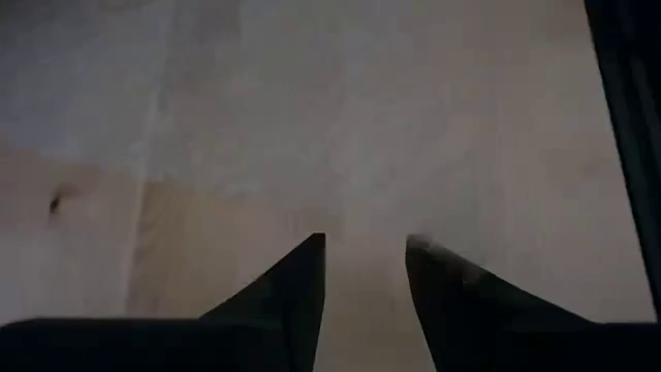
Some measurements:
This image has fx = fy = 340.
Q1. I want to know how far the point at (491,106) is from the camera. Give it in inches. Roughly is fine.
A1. 6

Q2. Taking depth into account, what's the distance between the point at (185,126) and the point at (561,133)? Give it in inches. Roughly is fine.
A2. 7

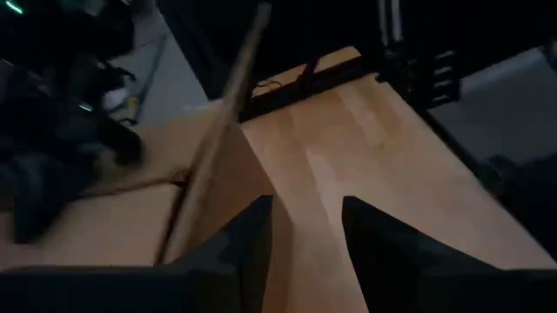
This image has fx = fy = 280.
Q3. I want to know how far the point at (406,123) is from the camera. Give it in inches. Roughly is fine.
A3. 23

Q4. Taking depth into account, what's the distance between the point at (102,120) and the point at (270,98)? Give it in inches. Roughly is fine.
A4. 22

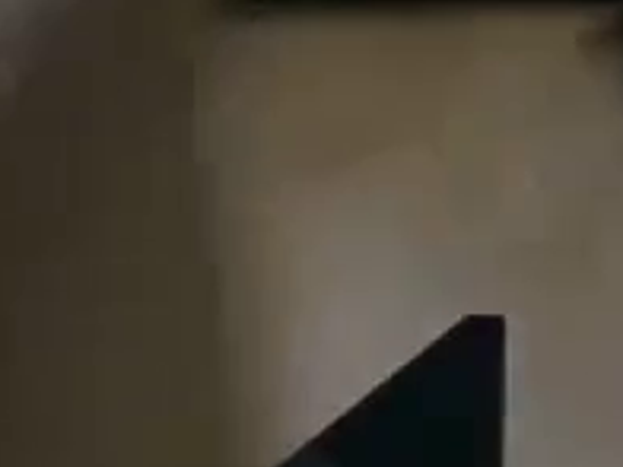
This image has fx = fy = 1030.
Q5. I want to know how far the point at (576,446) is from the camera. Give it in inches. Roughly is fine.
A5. 22

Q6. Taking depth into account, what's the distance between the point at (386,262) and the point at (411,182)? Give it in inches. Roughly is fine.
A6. 3

